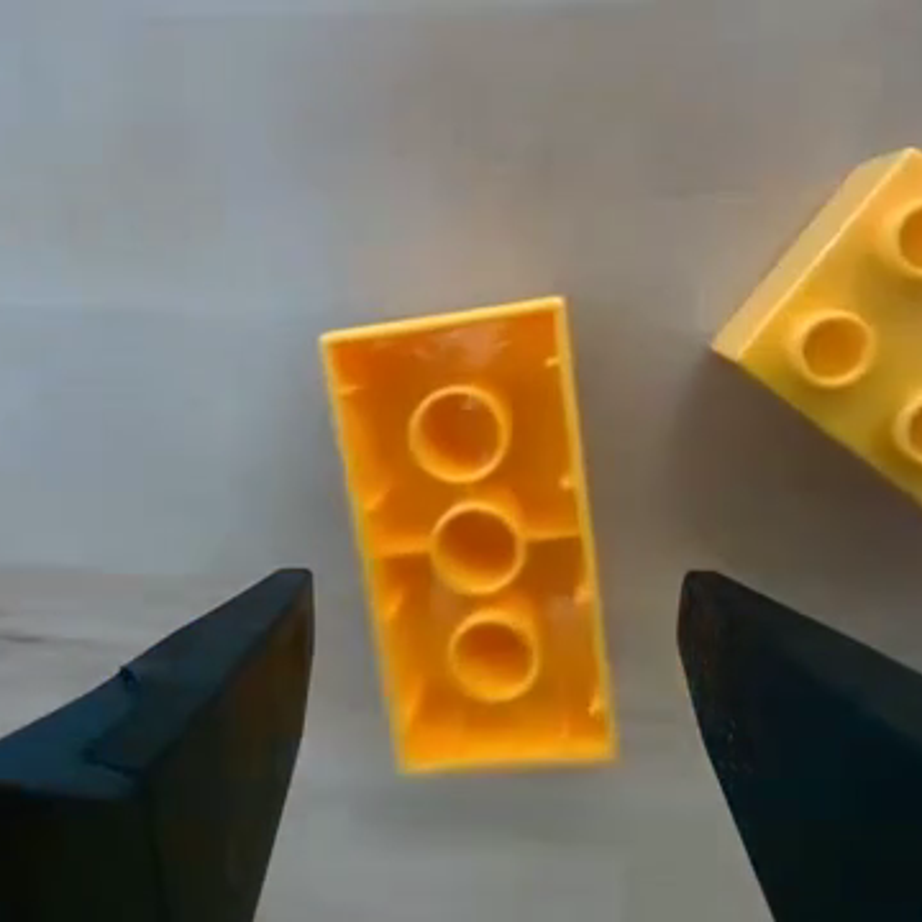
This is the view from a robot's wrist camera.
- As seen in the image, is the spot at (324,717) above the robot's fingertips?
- no
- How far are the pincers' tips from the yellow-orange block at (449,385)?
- 31 mm
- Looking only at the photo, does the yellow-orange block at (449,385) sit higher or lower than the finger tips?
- higher
